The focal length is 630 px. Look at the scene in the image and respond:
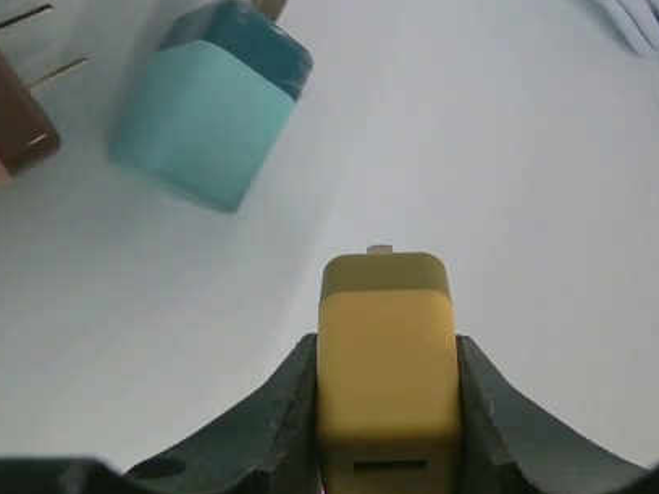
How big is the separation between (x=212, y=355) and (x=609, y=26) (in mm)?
225

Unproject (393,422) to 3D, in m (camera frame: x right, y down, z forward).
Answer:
(0.011, 0.030, 0.107)

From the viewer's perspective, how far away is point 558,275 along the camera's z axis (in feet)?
0.914

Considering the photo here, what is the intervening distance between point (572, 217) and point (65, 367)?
8.43 inches

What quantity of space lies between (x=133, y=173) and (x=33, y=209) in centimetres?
2.6

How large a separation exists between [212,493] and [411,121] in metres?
0.179

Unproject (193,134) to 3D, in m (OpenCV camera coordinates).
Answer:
(-0.030, -0.025, 0.146)

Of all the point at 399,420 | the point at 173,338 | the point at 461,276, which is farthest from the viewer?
the point at 461,276

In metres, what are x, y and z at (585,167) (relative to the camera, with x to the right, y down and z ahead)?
(0.117, -0.037, 0.281)

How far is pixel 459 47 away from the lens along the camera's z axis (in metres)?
0.231

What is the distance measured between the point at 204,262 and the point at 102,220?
3.0cm

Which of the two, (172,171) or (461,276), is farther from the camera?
(461,276)

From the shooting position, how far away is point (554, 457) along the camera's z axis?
0.075m

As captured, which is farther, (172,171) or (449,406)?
(172,171)

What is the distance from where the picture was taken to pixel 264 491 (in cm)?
7.7

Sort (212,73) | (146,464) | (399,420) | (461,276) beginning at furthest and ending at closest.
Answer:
1. (461,276)
2. (212,73)
3. (399,420)
4. (146,464)

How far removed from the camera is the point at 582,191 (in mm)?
281

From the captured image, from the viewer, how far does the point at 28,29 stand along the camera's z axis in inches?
6.27

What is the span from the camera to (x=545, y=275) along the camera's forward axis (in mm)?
273

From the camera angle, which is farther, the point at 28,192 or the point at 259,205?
the point at 259,205

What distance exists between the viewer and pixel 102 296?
175 mm

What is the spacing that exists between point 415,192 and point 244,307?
0.075m

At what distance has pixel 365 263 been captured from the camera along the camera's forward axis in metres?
0.131
